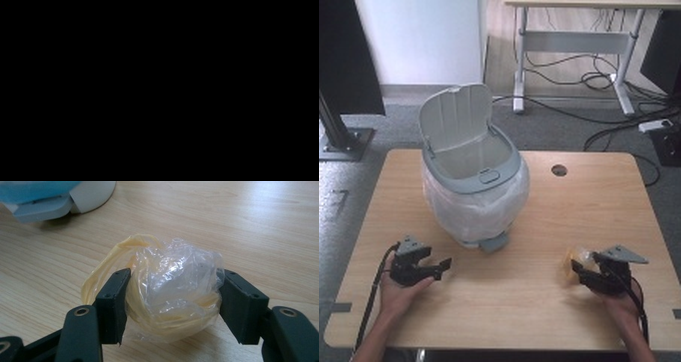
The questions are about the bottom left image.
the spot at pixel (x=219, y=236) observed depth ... 18.1 cm.
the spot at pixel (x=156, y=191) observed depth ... 26.0 cm.
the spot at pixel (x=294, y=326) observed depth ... 5.6 cm.
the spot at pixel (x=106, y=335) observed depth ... 7.1 cm.
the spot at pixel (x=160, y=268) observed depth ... 9.3 cm.
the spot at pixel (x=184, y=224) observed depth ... 20.1 cm.
